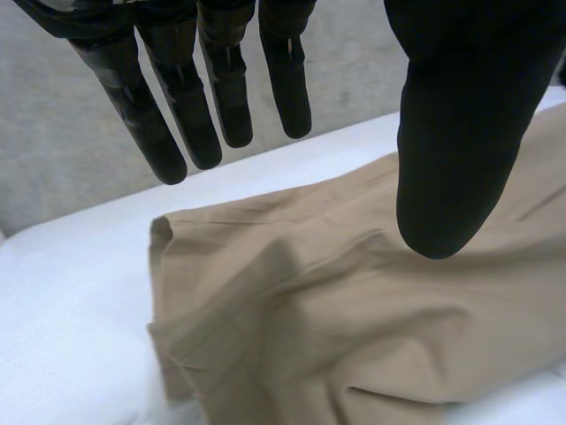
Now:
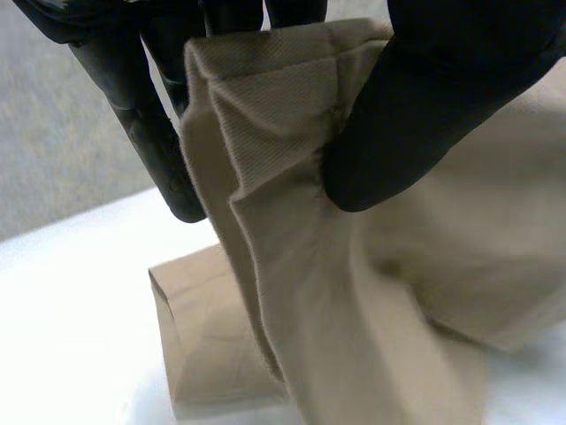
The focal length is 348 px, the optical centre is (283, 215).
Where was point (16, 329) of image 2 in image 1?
[88, 296]
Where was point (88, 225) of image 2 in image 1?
[154, 201]
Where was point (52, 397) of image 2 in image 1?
[121, 368]
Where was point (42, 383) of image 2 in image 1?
[112, 353]
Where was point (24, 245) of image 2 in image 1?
[95, 217]
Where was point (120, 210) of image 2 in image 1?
[184, 188]
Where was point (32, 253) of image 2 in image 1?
[102, 225]
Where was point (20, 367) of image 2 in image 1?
[92, 333]
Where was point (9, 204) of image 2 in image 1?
[84, 177]
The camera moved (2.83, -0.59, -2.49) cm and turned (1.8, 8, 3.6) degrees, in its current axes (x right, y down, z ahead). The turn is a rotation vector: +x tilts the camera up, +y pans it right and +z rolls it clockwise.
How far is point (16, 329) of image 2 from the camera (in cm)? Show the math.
Same point in image 1: (88, 296)
Lens distortion: small
Without the rotation = (88, 296) rotated by (-1.8, -8, -3.6) degrees = (23, 331)
Disparity in x = 23 - 16 = 7 px, too small to triangulate
Depth ≈ 39.2 cm
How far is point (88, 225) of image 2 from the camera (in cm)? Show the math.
Same point in image 1: (154, 201)
Lens distortion: small
Without the rotation = (154, 201) rotated by (-1.8, -8, -3.6) degrees = (95, 222)
Disparity in x = 95 - 88 = 7 px, too small to triangulate
Depth ≈ 65.5 cm
